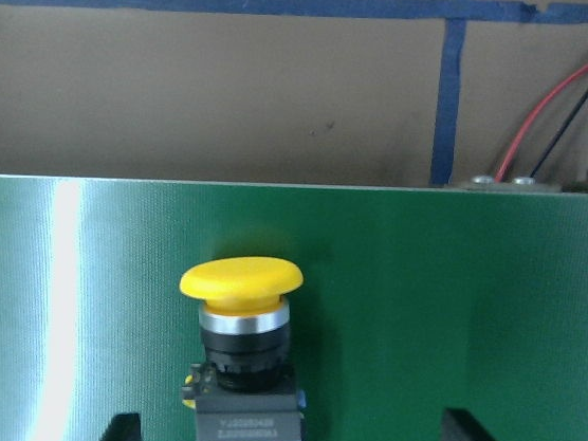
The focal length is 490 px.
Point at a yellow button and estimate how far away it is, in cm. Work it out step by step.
Location: (236, 287)
Opposite edges: (180, 286), (298, 286)
Span in pixels = 298 - 180 = 118 px
Real span ≈ 3.9 cm
Depth = focal length × real span / span in pixels = 490 × 3.9 / 118 = 16.2 cm
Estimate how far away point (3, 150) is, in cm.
25.1
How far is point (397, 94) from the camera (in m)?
0.237
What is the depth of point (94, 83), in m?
0.245
